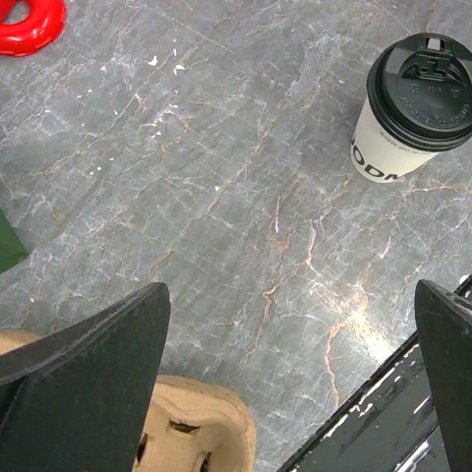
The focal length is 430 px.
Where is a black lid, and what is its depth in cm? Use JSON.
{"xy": [426, 86], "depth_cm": 30.2}
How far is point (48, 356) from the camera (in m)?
0.084
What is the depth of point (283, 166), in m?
0.399
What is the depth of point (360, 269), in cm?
38.5
